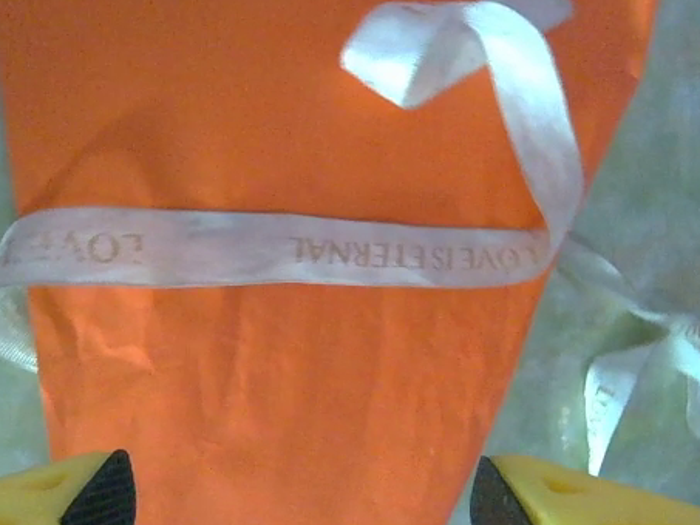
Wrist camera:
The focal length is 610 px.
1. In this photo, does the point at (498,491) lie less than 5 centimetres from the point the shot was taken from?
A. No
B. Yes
A
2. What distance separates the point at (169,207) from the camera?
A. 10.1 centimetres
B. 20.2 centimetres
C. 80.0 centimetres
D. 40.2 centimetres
B
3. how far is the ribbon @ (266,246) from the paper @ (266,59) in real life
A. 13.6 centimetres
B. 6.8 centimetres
B
